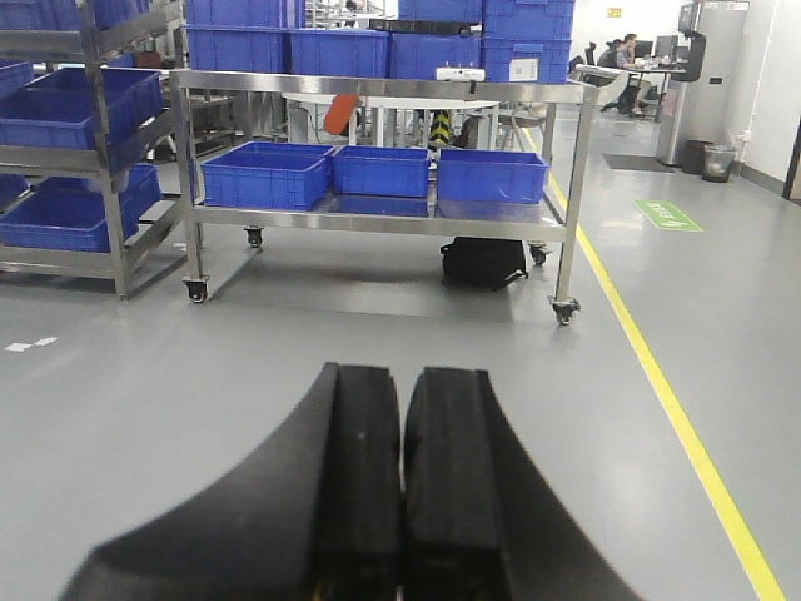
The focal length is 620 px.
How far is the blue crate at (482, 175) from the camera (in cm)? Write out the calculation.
Actual size ≈ 44.1 cm
Edge pixels: (438, 173), (545, 179)
Size in pixels = √((545 - 438)² + (179 - 173)²) = 107 px
Depth = focal length × actual size / size in pixels = 620 × 44.1 / 107 = 255.5 cm
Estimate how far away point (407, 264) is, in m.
2.895
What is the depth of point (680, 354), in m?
2.194
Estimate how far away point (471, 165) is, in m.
2.593
